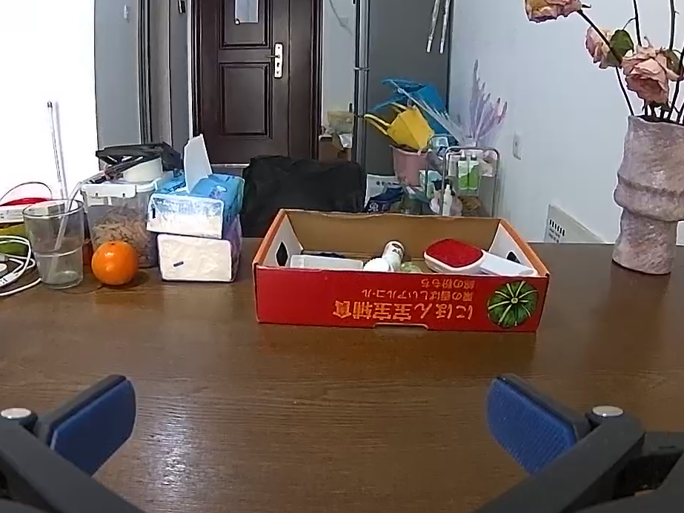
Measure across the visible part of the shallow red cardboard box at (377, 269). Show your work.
True size ≈ 32.8 cm
Opposite edges: (251, 264), (549, 278)
Size in the image = √((549 - 251)² + (278 - 264)²) = 298 px
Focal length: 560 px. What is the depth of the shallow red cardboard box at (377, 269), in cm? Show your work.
Depth = focal length · true size / size in the image = 560 · 32.8 / 298 = 61.6 cm
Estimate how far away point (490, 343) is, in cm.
57.6
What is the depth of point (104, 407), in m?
0.12
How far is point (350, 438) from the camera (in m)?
0.43
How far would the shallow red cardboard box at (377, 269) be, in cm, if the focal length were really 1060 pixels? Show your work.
Depth = focal length · true size / size in the image = 1060 · 32.8 / 298 = 116.7 cm
